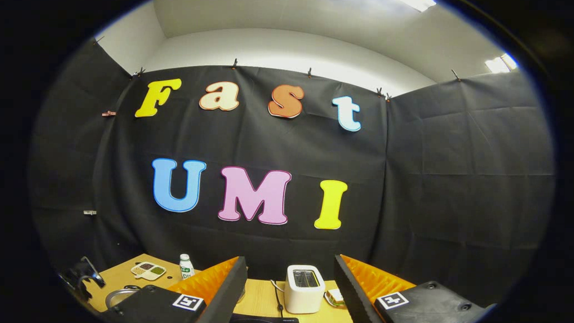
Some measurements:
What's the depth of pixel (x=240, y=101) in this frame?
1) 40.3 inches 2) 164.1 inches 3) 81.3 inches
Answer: 1) 40.3 inches
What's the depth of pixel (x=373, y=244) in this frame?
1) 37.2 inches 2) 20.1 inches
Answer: 1) 37.2 inches
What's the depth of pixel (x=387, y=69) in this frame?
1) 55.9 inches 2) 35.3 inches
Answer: 1) 55.9 inches
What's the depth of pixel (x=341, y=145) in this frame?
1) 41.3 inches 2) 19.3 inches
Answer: 1) 41.3 inches
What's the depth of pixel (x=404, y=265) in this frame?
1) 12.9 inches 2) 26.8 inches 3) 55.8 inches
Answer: 2) 26.8 inches
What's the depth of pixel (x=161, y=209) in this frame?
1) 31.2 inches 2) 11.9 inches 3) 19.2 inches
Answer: 1) 31.2 inches
